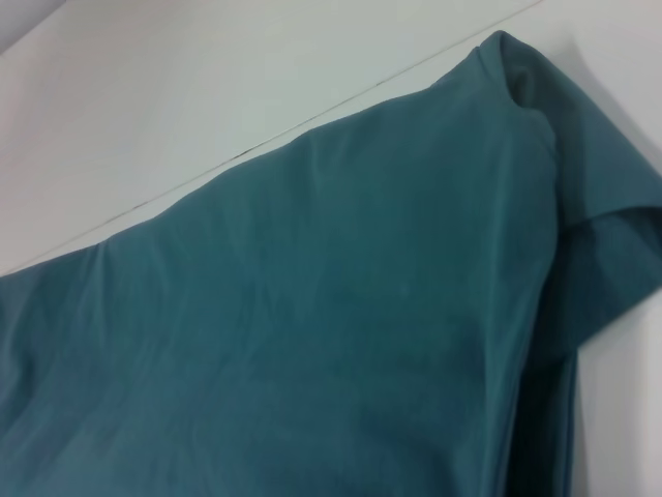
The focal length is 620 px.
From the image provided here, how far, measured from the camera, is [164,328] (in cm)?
37.6

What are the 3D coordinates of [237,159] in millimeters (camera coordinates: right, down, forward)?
(-71, -66, 451)

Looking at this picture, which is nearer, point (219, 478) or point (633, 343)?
point (633, 343)

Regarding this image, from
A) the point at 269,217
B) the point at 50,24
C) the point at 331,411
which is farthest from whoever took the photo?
the point at 50,24

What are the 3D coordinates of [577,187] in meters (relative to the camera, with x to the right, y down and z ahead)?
(0.098, -0.026, 0.256)

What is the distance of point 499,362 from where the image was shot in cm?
23.7

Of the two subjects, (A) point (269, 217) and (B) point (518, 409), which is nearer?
(B) point (518, 409)

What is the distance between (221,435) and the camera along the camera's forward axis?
1.006 ft

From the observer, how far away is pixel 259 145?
0.444m

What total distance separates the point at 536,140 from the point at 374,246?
0.284 ft

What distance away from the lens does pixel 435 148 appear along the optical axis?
303 millimetres

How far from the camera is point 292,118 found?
1.436 ft

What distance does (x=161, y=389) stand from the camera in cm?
35.1

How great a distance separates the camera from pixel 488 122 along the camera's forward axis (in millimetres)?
287

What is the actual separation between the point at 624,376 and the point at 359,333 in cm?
11.0

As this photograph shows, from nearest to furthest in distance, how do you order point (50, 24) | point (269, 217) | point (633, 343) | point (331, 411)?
1. point (633, 343)
2. point (331, 411)
3. point (269, 217)
4. point (50, 24)

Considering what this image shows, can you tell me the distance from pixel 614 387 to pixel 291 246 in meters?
0.173

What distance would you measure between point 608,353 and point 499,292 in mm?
45

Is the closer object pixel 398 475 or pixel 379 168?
pixel 398 475

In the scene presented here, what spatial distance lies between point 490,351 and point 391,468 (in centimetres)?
5.9

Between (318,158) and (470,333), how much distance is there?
0.473 ft

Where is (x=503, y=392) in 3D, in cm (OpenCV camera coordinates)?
(6.1, 5.2, 23.1)

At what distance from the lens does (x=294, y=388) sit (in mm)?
294
